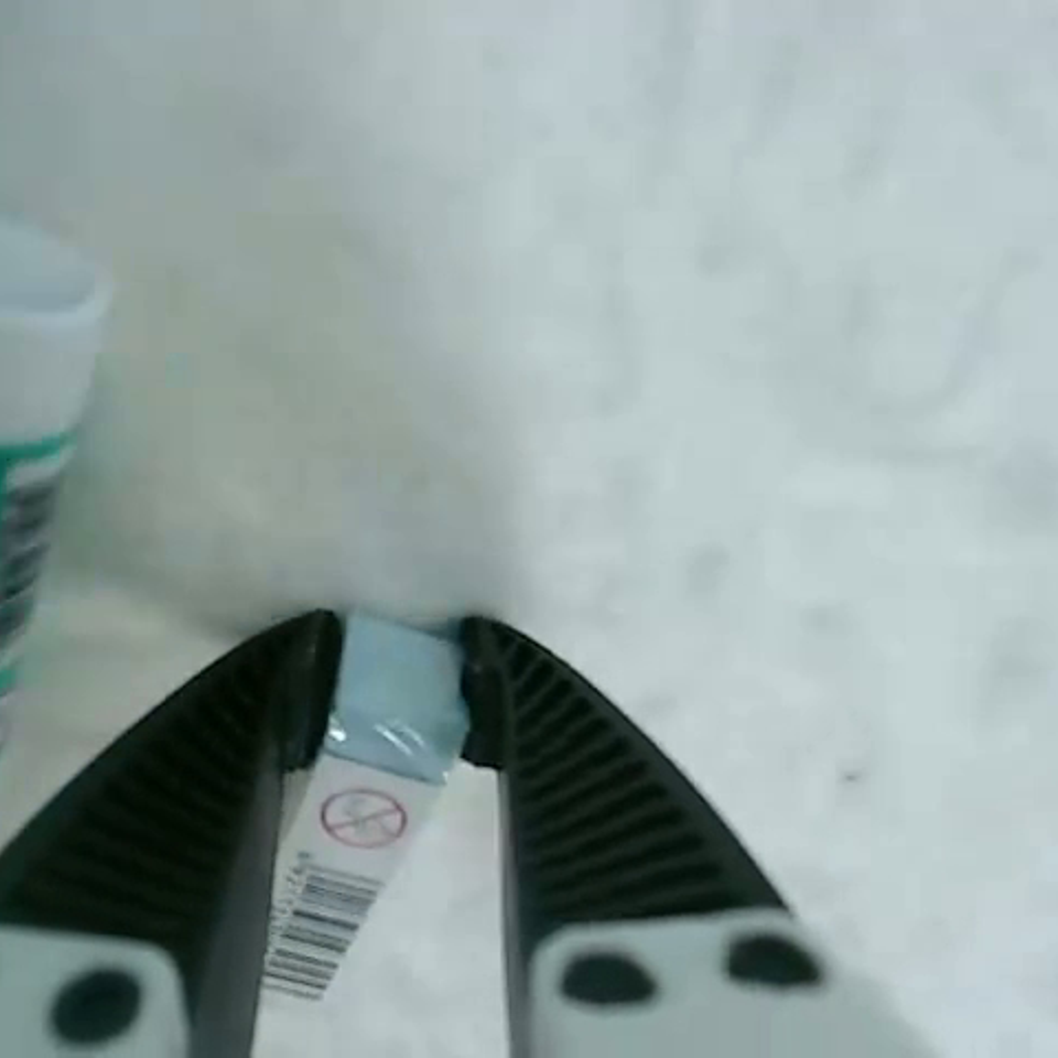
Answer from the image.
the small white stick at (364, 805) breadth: 1.8 centimeters.
